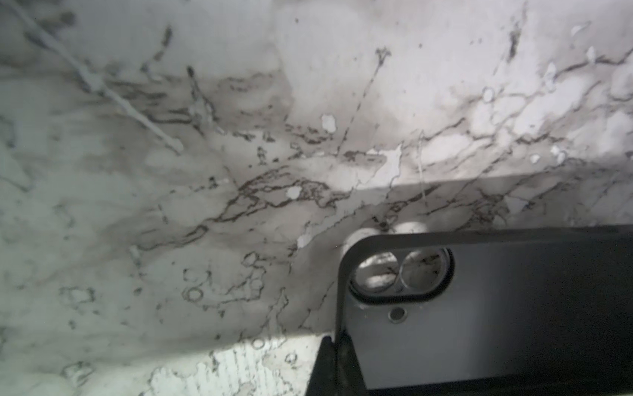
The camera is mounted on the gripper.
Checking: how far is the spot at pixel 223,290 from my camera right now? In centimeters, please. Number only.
9.0
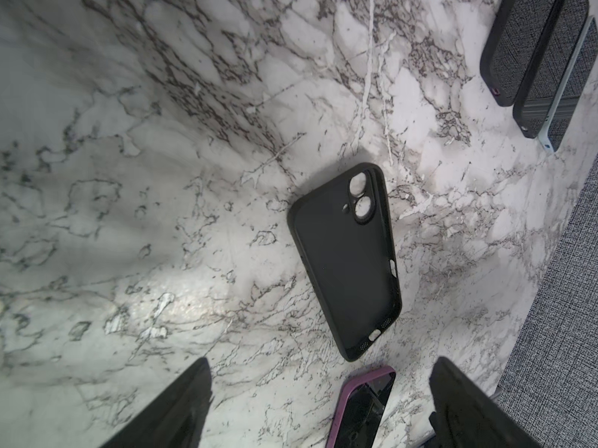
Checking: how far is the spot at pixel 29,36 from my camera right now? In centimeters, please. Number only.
8.9
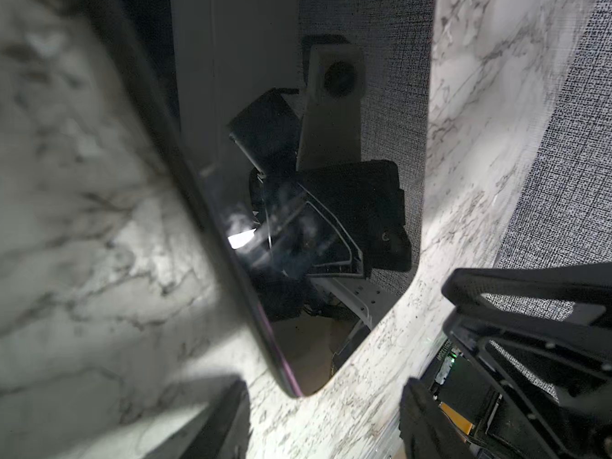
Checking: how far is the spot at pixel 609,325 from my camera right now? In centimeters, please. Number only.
12.1
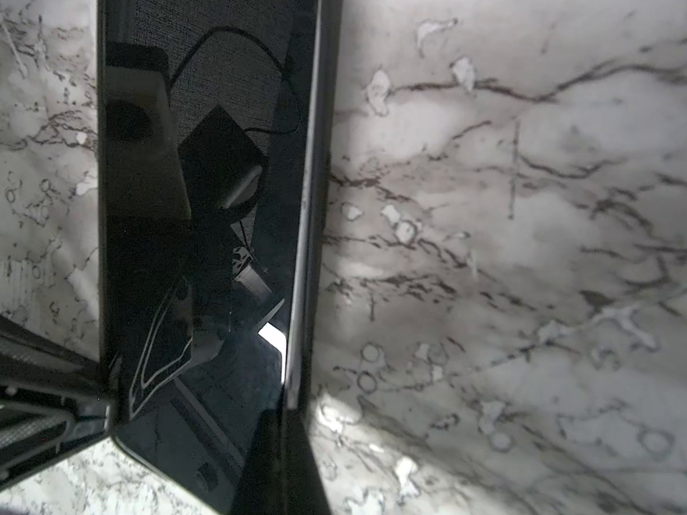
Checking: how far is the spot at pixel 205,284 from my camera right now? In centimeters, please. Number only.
10.9
